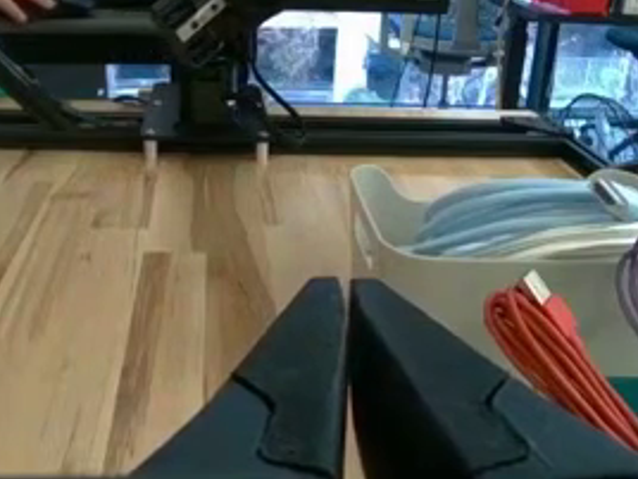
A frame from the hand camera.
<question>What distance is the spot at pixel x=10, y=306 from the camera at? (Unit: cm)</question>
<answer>46.5 cm</answer>
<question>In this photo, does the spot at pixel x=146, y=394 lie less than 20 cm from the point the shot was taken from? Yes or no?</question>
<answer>no</answer>
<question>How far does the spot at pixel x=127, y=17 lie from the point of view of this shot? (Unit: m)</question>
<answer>1.055 m</answer>
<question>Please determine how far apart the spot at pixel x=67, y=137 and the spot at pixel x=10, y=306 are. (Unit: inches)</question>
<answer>11.9 in</answer>
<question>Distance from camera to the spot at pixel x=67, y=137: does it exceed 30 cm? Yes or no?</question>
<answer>yes</answer>
